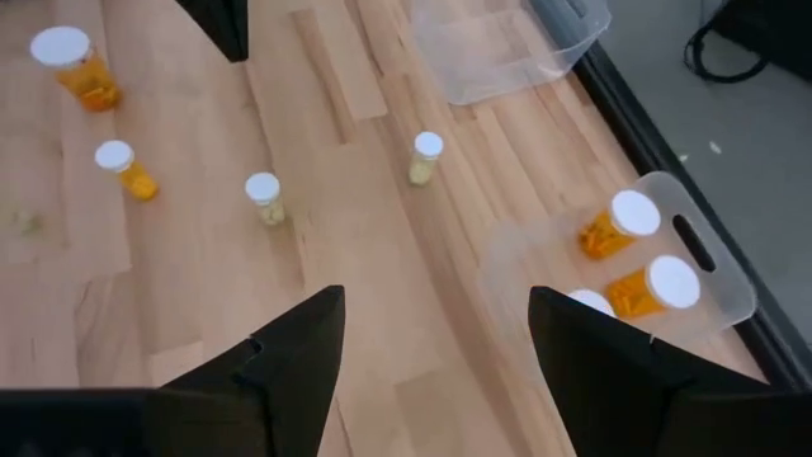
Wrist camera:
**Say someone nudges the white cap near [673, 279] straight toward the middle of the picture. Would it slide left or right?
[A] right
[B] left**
B

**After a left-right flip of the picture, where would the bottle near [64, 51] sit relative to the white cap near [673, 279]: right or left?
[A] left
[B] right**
B

